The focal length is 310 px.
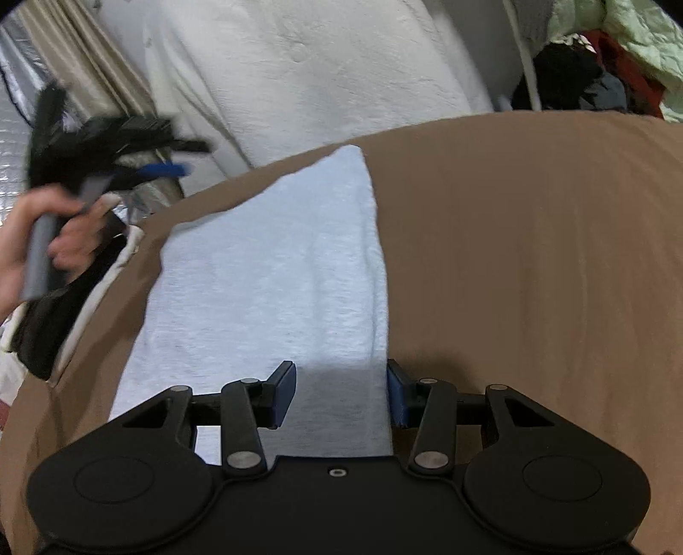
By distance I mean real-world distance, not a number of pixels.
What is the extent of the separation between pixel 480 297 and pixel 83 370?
53.4 cm

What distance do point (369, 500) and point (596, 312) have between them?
0.15 m

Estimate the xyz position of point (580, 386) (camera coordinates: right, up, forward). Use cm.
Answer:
(11.4, -4.0, 10.9)

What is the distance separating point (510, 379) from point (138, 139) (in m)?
0.30

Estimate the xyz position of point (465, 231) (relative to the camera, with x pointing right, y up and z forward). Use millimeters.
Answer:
(91, 46, 200)

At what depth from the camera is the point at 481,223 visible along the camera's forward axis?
19.8cm

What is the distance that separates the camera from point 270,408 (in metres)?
0.10

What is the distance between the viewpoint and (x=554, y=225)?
167mm

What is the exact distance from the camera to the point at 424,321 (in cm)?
17.4

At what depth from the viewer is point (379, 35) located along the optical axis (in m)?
0.43

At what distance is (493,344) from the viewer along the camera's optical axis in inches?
5.73

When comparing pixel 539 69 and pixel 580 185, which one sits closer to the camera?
pixel 580 185

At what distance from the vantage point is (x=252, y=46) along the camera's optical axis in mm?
494

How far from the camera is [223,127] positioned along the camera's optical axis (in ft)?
2.17

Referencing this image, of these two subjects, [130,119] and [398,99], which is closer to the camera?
[130,119]

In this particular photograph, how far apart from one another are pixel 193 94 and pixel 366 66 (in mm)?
430

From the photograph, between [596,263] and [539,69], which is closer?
[596,263]

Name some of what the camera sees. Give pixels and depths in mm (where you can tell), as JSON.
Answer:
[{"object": "brown table", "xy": [533, 255], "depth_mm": 163}, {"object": "folded white cloth", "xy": [273, 273]}]
